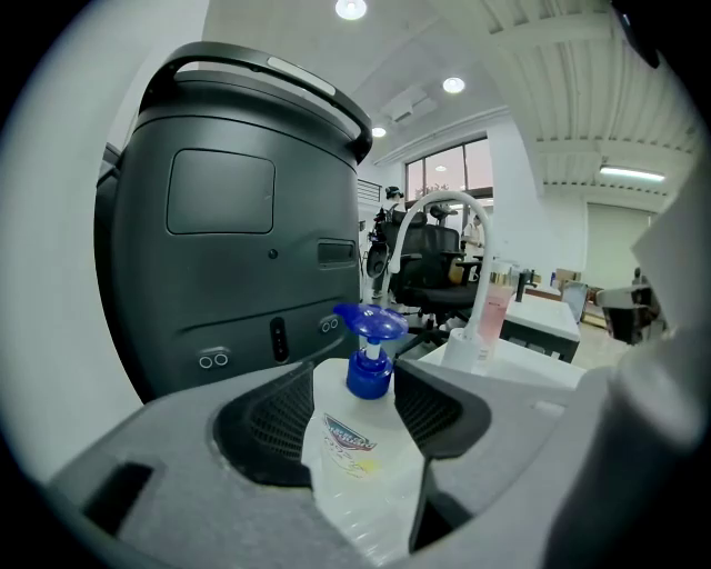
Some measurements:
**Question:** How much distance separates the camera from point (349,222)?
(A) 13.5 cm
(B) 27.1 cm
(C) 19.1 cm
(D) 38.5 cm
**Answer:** D

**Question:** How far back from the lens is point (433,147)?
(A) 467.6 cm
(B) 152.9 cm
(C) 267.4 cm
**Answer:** A

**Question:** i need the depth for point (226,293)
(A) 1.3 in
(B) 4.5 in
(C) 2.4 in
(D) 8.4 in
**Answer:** D

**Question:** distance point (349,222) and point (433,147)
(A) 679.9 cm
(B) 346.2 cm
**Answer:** A

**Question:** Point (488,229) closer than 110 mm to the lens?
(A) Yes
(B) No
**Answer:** B

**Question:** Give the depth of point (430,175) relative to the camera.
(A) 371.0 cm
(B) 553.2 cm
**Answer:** B

